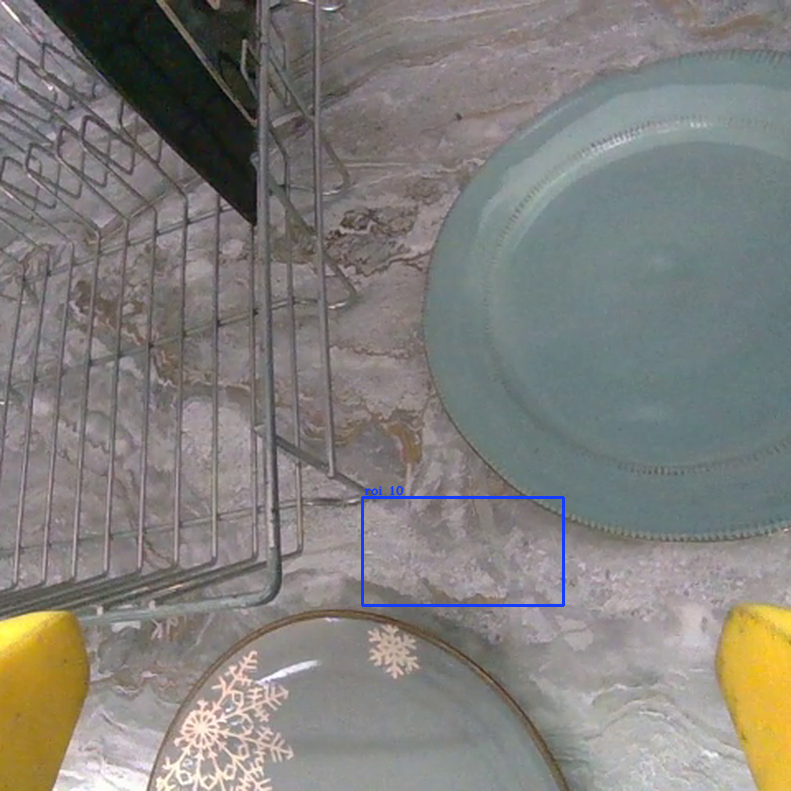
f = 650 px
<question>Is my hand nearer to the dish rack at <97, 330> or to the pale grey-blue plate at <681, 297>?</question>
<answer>pale grey-blue plate</answer>
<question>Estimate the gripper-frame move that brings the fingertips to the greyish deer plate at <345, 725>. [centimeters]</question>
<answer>2.4 to the left, 18.7 down and 13.0 forward</answer>
